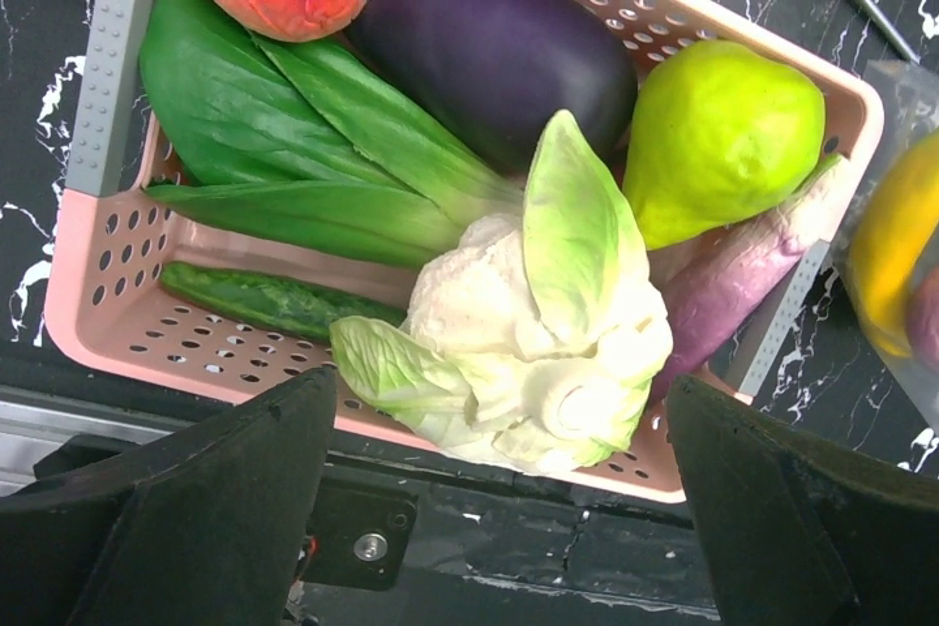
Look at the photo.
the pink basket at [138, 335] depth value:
23.4 centimeters
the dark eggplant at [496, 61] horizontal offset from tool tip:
left: 0.2 centimeters
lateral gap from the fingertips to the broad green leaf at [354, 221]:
left: 6.0 centimeters
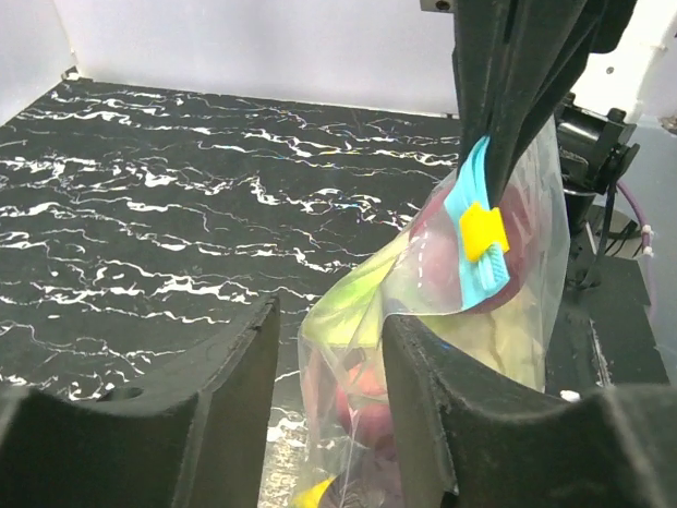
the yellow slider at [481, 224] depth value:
12.5 centimeters
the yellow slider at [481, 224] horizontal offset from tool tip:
right: 4.1 centimeters
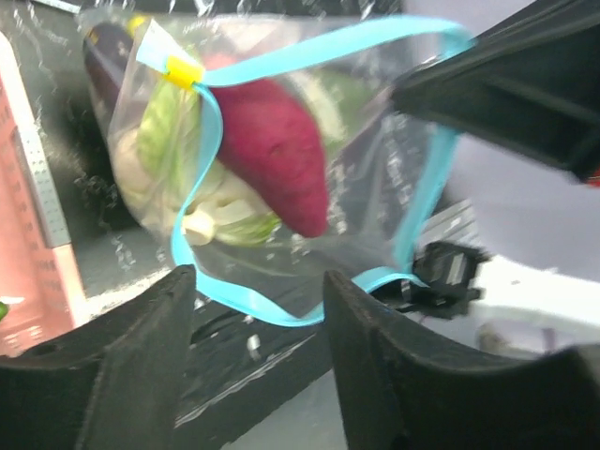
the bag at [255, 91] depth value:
19.3 centimeters
